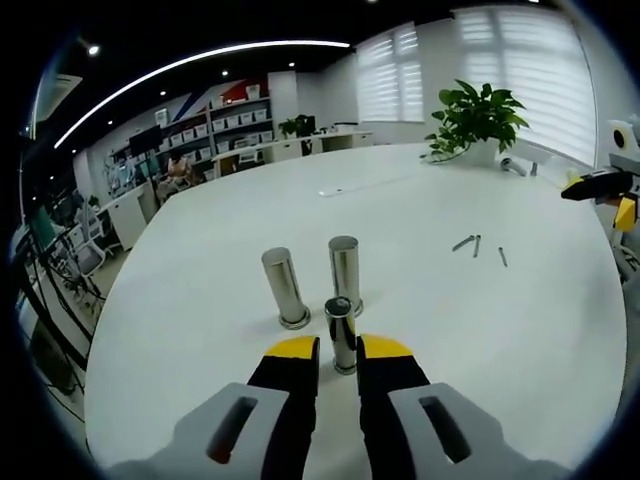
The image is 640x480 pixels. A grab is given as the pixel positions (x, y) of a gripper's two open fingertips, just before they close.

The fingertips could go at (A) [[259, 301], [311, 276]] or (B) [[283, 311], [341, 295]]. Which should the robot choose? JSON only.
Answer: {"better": "A", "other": "slips"}

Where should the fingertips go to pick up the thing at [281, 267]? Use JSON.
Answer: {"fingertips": [[260, 282], [311, 294]]}

